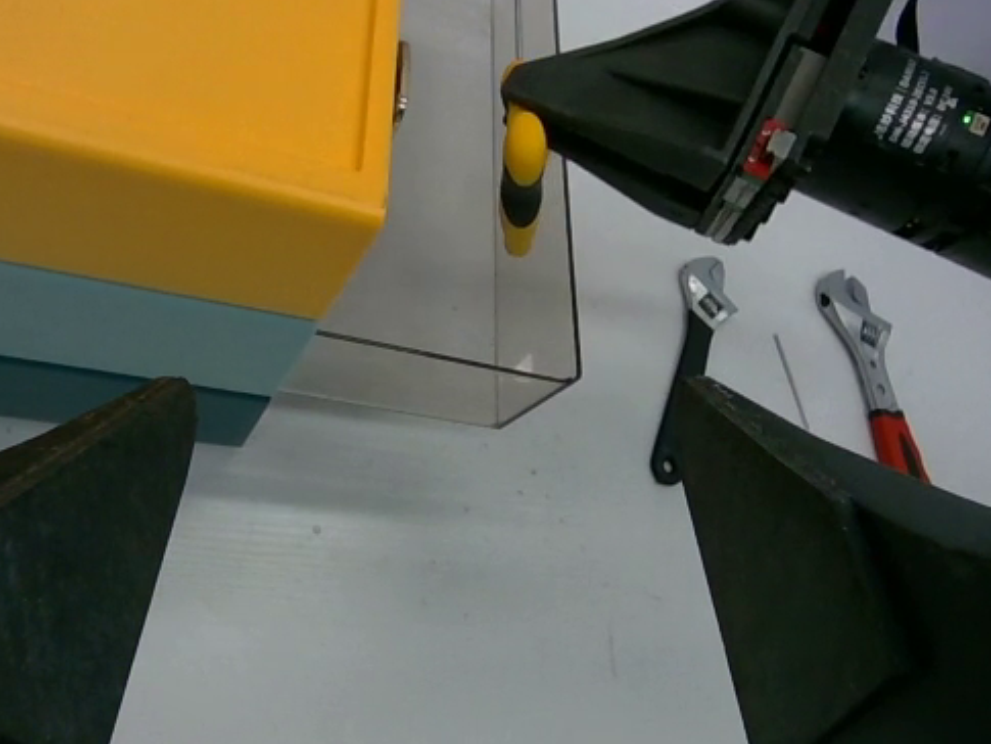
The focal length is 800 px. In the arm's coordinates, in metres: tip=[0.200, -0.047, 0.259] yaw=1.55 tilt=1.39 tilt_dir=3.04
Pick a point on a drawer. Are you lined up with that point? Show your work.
Drawer: at (101, 27)
Spot straight below the gripper: (229, 592)
Offset right in the picture: about -0.079 m
Offset up in the picture: about 0.109 m
Picture right, in the arm's axes = (cos(yaw), sin(yaw)) = (cos(1.55), sin(1.55)) = (0.021, 1.000)
Picture up, in the arm's axes = (-sin(yaw), cos(yaw)) = (-1.000, 0.021)
Move = offset right * picture right + offset up * picture up = -0.079 * (0.021, 1.000) + 0.109 * (-1.000, 0.021) = (-0.111, -0.077) m
New position = tip + move = (0.200, -0.047) + (-0.111, -0.077) = (0.089, -0.124) m
Length of the move = sqrt((-0.111)^2 + (-0.077)^2) = 0.135 m
Lined up (within 0.02 m)? 0.135 >= 0.02, so no
